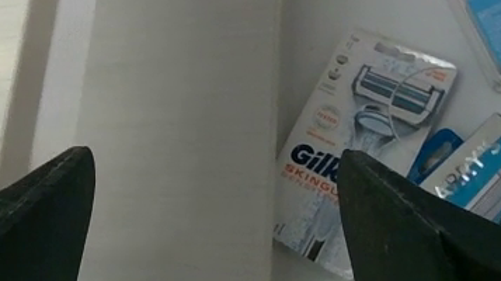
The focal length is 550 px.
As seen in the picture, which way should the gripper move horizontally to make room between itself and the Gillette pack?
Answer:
left
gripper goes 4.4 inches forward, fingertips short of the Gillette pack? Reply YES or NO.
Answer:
YES
